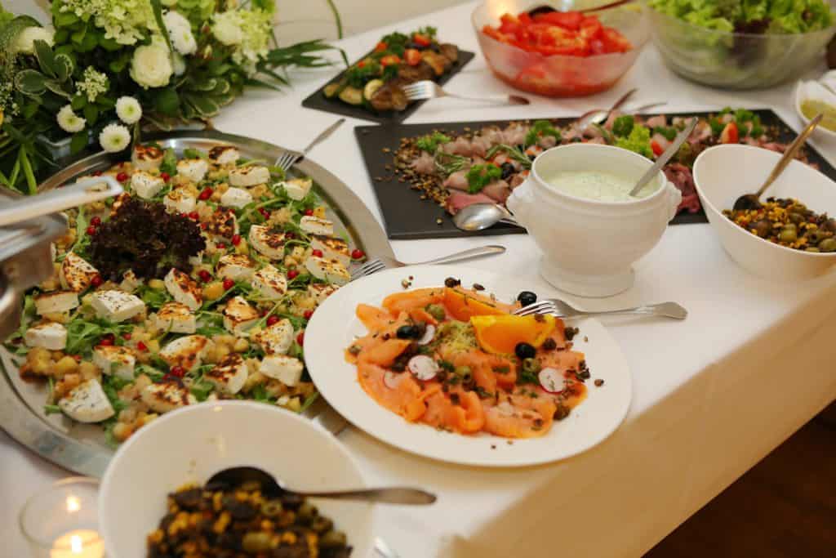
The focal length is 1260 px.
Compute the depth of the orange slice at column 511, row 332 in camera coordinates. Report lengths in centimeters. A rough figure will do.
123
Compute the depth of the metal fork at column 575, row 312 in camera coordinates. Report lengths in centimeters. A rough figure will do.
128
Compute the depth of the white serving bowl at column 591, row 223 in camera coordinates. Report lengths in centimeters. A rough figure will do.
128
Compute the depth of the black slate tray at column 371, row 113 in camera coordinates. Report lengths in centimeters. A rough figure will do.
175
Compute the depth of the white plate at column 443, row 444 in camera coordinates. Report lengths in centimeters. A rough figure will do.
114
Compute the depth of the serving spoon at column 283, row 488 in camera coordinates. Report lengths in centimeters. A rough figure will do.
103
